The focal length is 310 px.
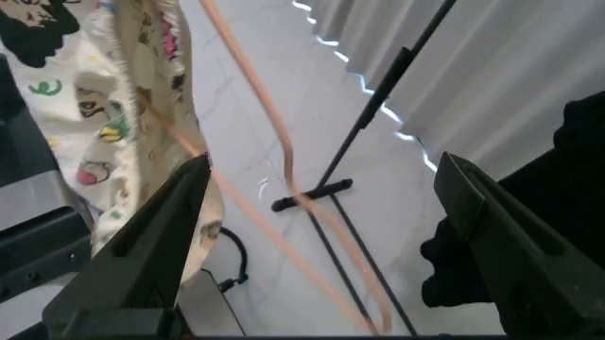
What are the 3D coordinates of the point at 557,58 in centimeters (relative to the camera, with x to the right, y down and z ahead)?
(82.2, -36.1, 96.5)

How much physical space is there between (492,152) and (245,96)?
1.151 meters

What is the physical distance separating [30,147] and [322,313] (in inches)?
39.43

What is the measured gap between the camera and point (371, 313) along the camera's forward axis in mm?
1153

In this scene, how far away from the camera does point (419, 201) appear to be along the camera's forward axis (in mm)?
1490

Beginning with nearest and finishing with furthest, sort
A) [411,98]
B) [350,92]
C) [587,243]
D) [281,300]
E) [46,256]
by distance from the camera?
[46,256], [587,243], [281,300], [411,98], [350,92]

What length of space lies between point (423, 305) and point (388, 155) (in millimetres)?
728

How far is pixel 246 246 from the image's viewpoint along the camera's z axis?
1160 mm

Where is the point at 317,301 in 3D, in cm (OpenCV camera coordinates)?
(6.5, 47.7, 112.0)

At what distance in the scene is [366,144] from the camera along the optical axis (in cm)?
160.6

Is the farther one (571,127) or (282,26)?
(282,26)

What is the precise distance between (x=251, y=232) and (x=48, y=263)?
87.9cm

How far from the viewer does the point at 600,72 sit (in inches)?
35.03

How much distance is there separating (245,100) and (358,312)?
3.610 ft

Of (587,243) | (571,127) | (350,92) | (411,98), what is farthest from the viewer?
(350,92)

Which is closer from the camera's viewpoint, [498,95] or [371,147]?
[498,95]

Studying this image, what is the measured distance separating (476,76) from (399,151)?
53.4 cm

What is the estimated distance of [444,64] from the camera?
1.290 m

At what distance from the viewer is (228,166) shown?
1333mm

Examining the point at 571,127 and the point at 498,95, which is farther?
the point at 498,95

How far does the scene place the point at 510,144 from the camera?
114.7 centimetres

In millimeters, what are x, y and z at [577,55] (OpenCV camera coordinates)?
(848, -355, 924)

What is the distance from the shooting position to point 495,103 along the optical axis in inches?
45.47
